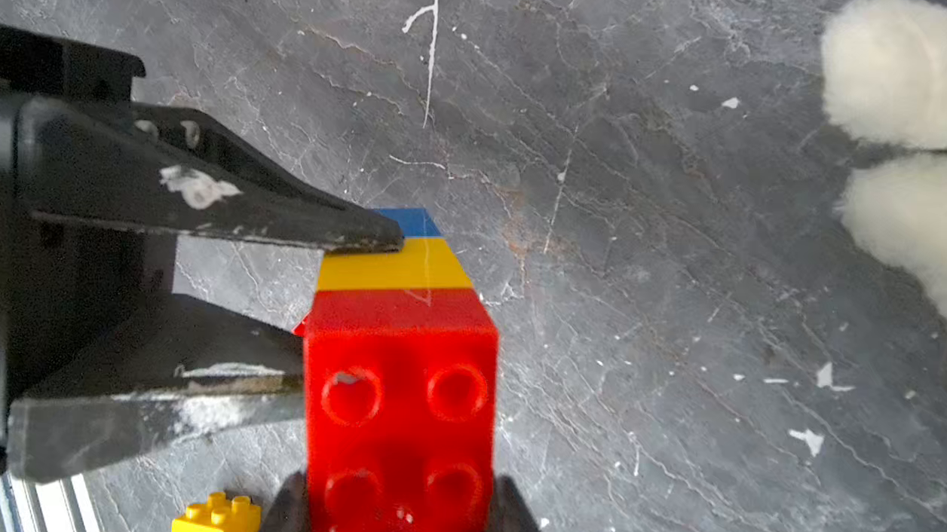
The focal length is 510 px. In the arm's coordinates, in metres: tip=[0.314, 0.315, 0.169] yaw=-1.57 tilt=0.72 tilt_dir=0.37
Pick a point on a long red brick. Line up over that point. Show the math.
Long red brick: pixel (400, 408)
Spot straight below the gripper: (410, 500)
Gap right in the picture ≈ 0.004 m
Gap up in the picture ≈ 0.018 m
Picture right, in the arm's axes = (cos(yaw), sin(yaw)) = (cos(-1.57), sin(-1.57)) = (0.001, -1.000)
Picture up, in the arm's axes = (-sin(yaw), cos(yaw)) = (1.000, 0.001)
Move = gap right * picture right + gap up * picture up = 0.004 * (0.001, -1.000) + 0.018 * (1.000, 0.001) = (0.018, -0.004) m
Goal = tip + move = (0.314, 0.315) + (0.018, -0.004) = (0.332, 0.311) m
Distance to move = sqrt(0.018^2 + (-0.004)^2) = 0.018 m
Lined up already (within 0.02 m)? 0.018 < 0.02, so yes
